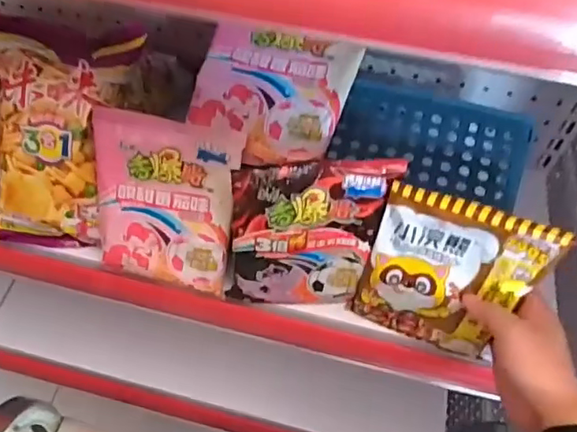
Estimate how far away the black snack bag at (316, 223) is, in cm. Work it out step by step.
Edge pixels: (235, 179), (402, 179)
True size ≈ 14.2 cm
Size in the image = 402 − 235 = 167 px
Focal length ≈ 550 px
Distance = focal length × true size / size in the image = 550 × 14.2 / 167 = 46.8 cm
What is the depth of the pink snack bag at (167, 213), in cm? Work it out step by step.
Edge pixels: (168, 120), (168, 285)
True size ≈ 15.1 cm
Size in the image = 285 − 120 = 165 px
Distance = focal length × true size / size in the image = 550 × 15.1 / 165 = 50.3 cm
